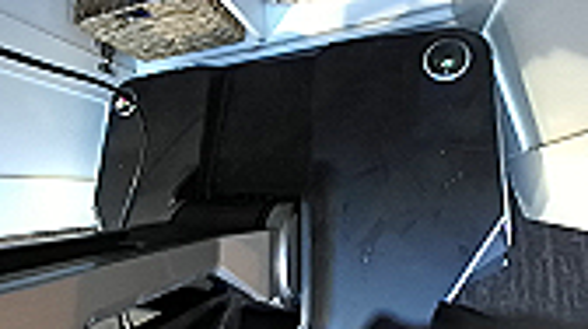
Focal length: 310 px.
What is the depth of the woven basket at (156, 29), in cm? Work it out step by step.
Actual size: about 32.6 cm
Edge pixels: (85, 29), (243, 29)
Apparent size = 243 - 85 = 158 px
Distance from the camera = focal length * actual size / apparent size = 310 * 32.6 / 158 = 64.0 cm
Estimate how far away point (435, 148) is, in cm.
38.0
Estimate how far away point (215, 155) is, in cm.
52.1
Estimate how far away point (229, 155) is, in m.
0.516
